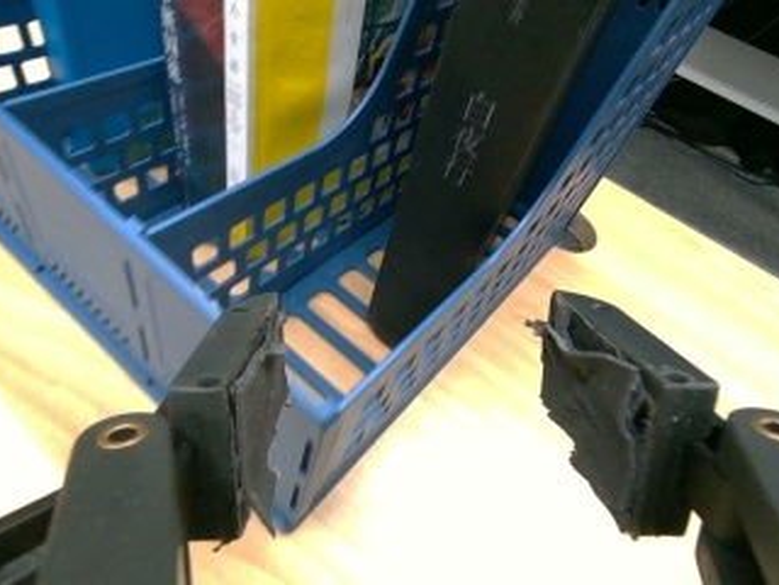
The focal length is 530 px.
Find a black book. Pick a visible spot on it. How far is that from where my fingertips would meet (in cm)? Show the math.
Where the fingertips would meet: pixel (413, 323), depth ≈ 11.2 cm
Black book: pixel (522, 42), depth ≈ 14.8 cm
Ahead = object depth − fingertip depth = 14.8 − 11.2 = 3.6 cm
Right of the fingertips ≈ 3.4 cm
Down from the fingertips ≈ -7.7 cm
Distance = √(ahead² + right² + down²) = √(3.6² + 3.4² + (-7.7)²) = 9.2 cm
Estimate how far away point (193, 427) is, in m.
0.069
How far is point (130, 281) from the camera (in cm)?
17.2
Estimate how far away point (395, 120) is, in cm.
24.8
